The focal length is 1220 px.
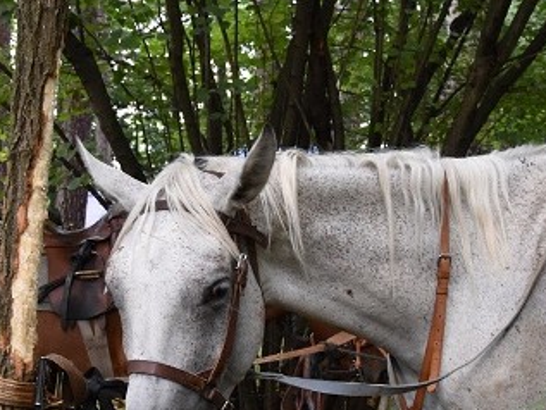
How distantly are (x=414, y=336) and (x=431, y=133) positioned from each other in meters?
4.25

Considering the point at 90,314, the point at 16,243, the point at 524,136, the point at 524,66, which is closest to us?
the point at 16,243

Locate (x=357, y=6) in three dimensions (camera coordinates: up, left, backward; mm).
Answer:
(1112, -472, -7003)

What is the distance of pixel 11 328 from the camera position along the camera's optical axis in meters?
2.93

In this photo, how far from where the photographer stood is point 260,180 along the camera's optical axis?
131 inches

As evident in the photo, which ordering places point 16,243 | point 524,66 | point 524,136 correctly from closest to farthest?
point 16,243 < point 524,66 < point 524,136

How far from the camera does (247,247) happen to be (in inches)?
134

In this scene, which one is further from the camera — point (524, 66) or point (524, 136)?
point (524, 136)

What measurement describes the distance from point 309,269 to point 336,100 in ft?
9.85

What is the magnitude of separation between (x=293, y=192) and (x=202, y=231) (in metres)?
0.35

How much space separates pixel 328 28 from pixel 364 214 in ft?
9.59

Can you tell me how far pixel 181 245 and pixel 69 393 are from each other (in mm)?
2386

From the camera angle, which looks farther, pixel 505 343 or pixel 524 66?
pixel 524 66

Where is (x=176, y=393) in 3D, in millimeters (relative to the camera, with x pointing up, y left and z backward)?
(-485, 248, -3104)

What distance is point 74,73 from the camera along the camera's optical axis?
6.76m

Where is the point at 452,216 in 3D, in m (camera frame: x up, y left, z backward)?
(-0.03, -0.51, -3.51)

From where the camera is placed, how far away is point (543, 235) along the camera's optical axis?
3.48 meters

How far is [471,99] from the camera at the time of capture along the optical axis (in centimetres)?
627

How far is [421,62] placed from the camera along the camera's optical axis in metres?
6.55

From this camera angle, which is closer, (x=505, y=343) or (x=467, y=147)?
(x=505, y=343)

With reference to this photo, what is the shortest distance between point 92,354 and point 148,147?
1777 mm

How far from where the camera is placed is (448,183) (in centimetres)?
354

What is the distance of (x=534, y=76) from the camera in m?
8.05
